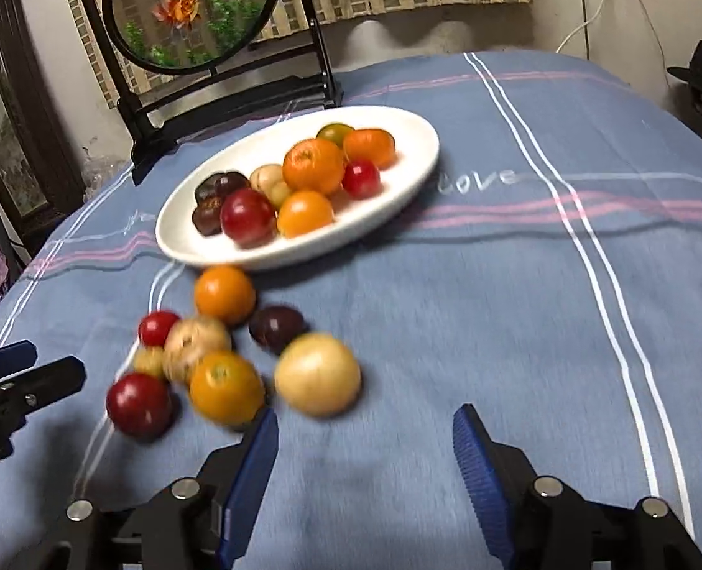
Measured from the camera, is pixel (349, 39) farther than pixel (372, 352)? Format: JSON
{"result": true}
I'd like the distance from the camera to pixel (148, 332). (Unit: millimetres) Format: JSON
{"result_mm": 221}
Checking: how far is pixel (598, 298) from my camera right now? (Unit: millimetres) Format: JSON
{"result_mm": 176}
